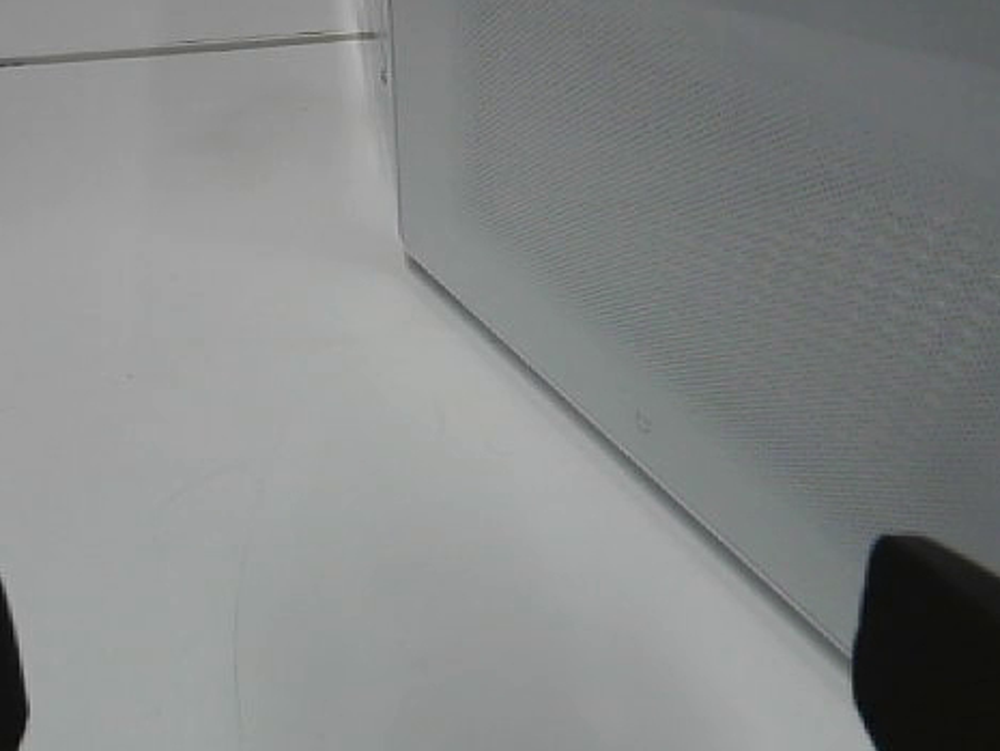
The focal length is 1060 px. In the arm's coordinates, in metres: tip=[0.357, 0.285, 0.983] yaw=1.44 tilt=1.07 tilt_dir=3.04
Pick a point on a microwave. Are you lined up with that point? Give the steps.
Microwave: pixel (768, 265)
Where the gripper would land if it went straight down: below the image
Gap right in the image ≈ 0.099 m
Gap up in the image ≈ 0.194 m
Image right, in the arm's axes = (cos(yaw), sin(yaw)) = (cos(1.44), sin(1.44)) = (0.130, 0.991)
Image up, in the arm's axes = (-sin(yaw), cos(yaw)) = (-0.991, 0.130)
Move = gap right × image right + gap up × image up = 0.099 × (0.130, 0.991) + 0.194 × (-0.991, 0.130) = (-0.179, 0.123) m
Goal = tip + move = (0.357, 0.285) + (-0.179, 0.123) = (0.178, 0.408) m
Length of the move = √((-0.179)² + 0.123²) = 0.217 m
Lined up (within 0.02 m)? 0.217 ≥ 0.02, so no
